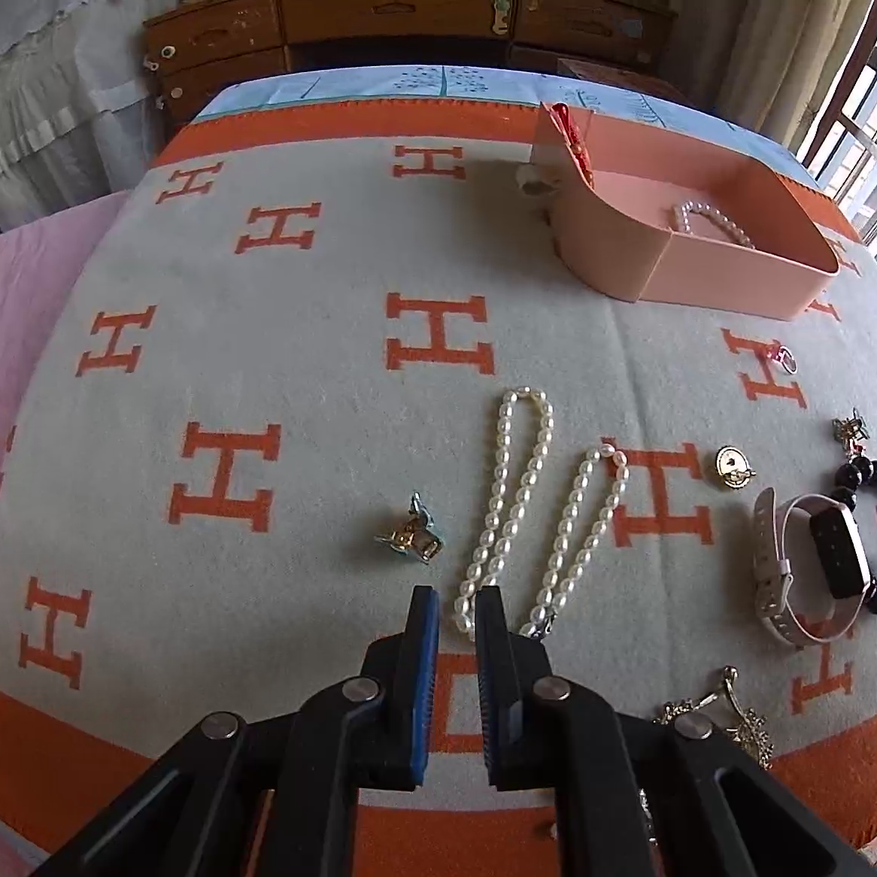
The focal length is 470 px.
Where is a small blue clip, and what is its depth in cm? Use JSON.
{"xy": [414, 530], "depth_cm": 15.0}
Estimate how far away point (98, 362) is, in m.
0.183
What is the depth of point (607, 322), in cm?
20.5
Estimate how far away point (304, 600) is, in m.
0.151
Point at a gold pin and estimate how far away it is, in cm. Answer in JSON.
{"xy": [733, 466], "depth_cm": 17.6}
